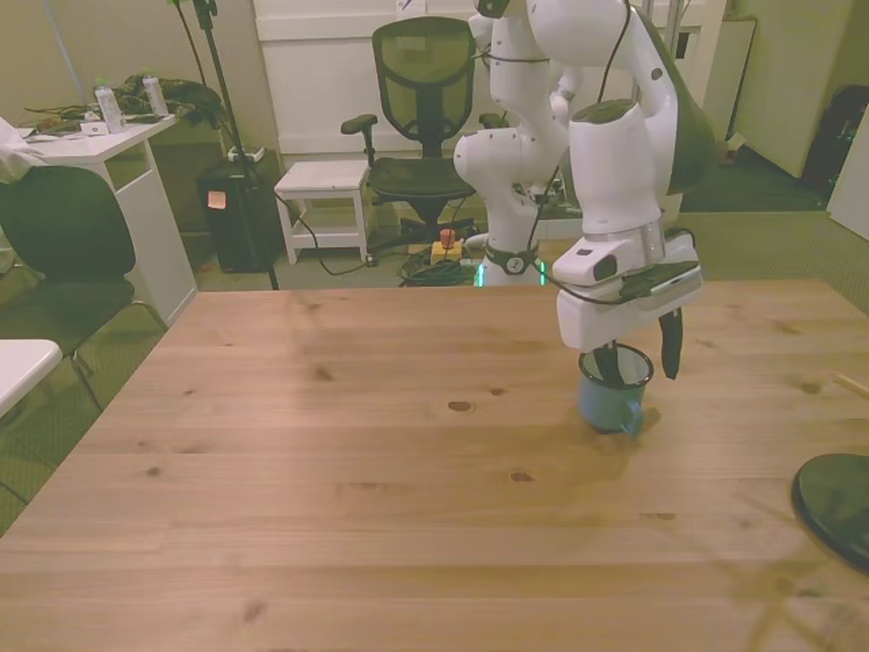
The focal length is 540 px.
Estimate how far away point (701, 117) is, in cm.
61.8
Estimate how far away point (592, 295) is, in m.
0.598
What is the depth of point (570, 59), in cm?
73.2
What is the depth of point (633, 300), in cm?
62.7
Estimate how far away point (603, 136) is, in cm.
55.5
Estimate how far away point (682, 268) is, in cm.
65.0
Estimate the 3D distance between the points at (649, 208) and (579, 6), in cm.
30.2
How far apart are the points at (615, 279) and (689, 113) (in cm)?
21.9
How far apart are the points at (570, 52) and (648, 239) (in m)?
0.308
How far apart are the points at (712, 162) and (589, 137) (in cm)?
17.2
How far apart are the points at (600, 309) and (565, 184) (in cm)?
16.1
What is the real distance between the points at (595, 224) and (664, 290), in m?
0.127
